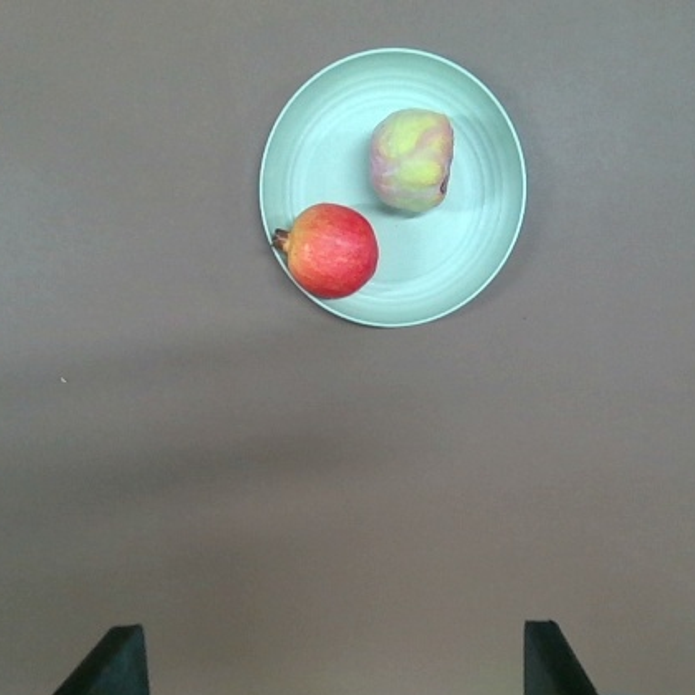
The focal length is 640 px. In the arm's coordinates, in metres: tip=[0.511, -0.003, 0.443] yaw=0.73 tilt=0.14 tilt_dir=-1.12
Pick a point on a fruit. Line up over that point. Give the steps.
Fruit: pixel (328, 247)
Where the gripper would land: (379, 347)
Offset right in the picture ≈ -0.037 m
Offset up in the picture ≈ 0.092 m
Picture right, in the arm's axes = (cos(yaw), sin(yaw)) = (cos(0.73), sin(0.73)) = (0.745, 0.667)
Picture up, in the arm's axes = (-sin(yaw), cos(yaw)) = (-0.667, 0.745)
Move = offset right * picture right + offset up * picture up = -0.037 * (0.745, 0.667) + 0.092 * (-0.667, 0.745) = (-0.089, 0.044) m
Target = tip + move = (0.511, -0.003) + (-0.089, 0.044) = (0.422, 0.041) m
Distance to move = sqrt((-0.089)^2 + 0.044^2) = 0.099 m
Lined up to begin with (within 0.02 m)? 0.099 >= 0.02, so no
